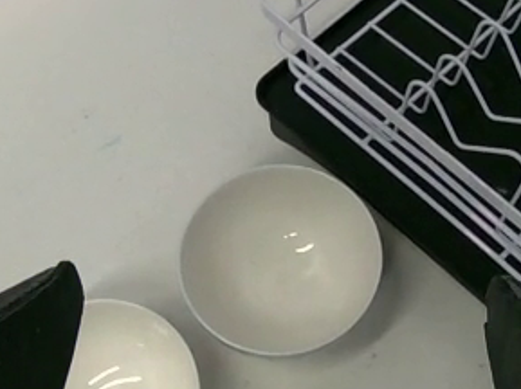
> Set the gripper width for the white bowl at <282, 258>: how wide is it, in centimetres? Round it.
12
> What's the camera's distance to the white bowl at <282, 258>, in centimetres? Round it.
45
